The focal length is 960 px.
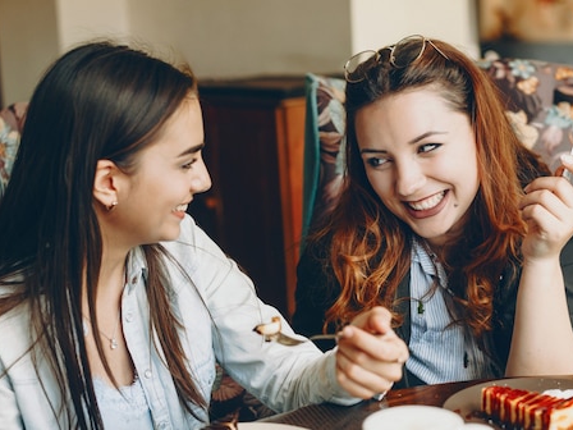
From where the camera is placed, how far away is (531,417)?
1.13 metres

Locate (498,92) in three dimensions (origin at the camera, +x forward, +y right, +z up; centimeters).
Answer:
(190, 42, 24)

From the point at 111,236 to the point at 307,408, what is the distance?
1.25 ft

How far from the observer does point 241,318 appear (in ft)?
5.18

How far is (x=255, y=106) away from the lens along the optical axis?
10.3 feet

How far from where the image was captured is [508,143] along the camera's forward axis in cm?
173

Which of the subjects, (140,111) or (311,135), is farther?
(311,135)

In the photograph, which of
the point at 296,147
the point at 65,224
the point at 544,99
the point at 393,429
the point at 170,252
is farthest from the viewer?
the point at 296,147

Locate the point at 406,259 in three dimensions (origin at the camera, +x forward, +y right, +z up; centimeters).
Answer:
(175, 22, -8)

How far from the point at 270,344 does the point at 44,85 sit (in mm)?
534

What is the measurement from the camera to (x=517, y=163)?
1.78 m

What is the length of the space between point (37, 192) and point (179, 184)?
0.20 metres

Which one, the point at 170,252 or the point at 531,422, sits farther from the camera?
the point at 170,252

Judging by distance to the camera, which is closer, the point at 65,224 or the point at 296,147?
the point at 65,224

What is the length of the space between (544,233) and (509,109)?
0.65 meters

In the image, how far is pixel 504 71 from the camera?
84.1 inches

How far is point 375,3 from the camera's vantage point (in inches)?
126

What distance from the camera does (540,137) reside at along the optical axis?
6.76 ft

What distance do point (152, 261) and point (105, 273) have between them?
0.09 meters

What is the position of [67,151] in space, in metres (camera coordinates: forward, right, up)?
(1.32, -0.30, 0.09)

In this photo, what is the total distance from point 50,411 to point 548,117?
49.2 inches

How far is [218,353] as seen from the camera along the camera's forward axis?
63.3 inches

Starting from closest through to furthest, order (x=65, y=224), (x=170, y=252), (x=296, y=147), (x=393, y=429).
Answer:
(x=393, y=429) < (x=65, y=224) < (x=170, y=252) < (x=296, y=147)
